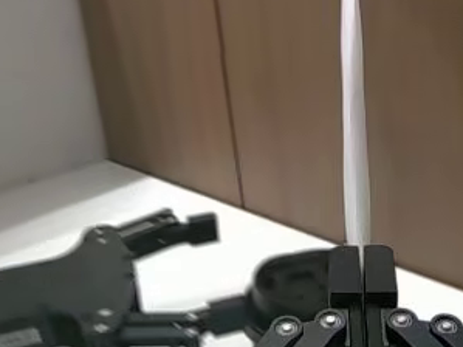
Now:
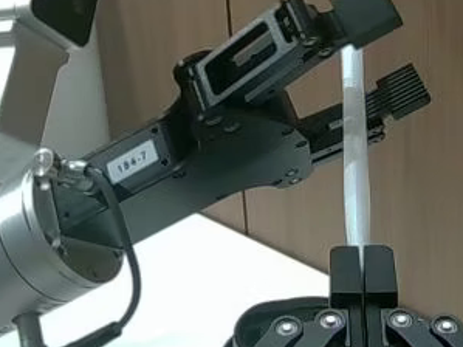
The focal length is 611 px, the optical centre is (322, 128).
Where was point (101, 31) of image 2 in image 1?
[87, 18]
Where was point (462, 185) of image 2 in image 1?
[444, 140]
